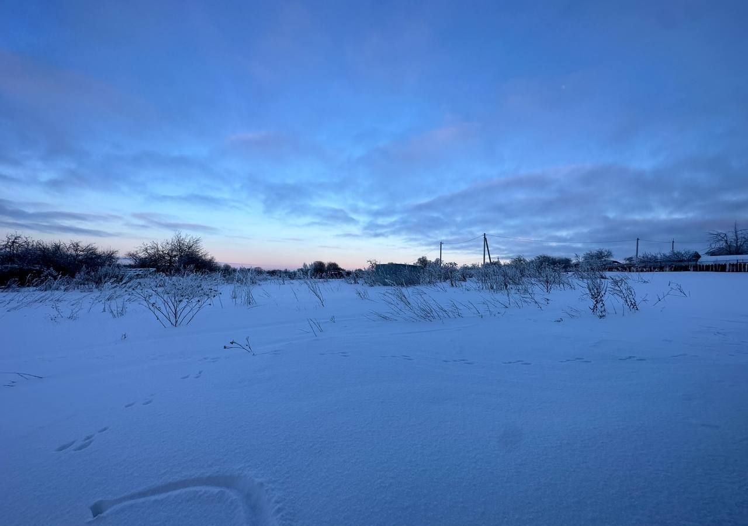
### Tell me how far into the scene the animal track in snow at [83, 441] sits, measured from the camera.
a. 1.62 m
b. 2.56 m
b

